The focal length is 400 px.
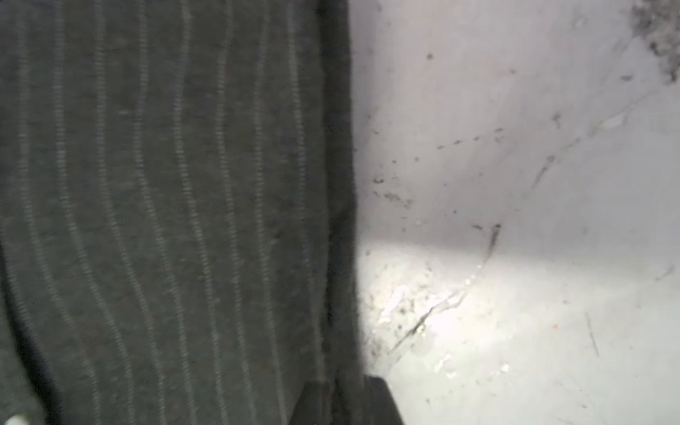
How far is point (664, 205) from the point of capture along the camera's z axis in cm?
10.9

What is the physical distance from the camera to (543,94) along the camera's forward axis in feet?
0.356

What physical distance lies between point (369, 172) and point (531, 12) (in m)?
0.062

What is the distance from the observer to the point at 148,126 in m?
0.101

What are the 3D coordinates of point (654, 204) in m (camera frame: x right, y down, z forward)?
(0.087, -0.002, 0.109)

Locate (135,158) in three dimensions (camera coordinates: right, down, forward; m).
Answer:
(-0.053, -0.013, 0.103)

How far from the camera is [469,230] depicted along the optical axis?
0.125 meters

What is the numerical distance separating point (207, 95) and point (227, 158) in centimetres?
1.6

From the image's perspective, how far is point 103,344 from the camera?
126 mm

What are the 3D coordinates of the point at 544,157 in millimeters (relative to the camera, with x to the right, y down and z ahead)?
(59, -15, 113)

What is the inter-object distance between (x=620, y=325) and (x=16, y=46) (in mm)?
187

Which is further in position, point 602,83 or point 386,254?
point 386,254

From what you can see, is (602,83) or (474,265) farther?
(474,265)

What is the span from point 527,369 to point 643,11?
0.103m

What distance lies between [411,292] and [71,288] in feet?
0.339

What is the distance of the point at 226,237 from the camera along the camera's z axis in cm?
10.7

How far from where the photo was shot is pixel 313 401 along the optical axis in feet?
0.287

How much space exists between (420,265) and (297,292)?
0.044m

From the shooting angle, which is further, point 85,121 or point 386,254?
point 386,254

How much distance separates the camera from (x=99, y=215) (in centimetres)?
10.9

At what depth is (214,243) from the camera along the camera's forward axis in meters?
0.108
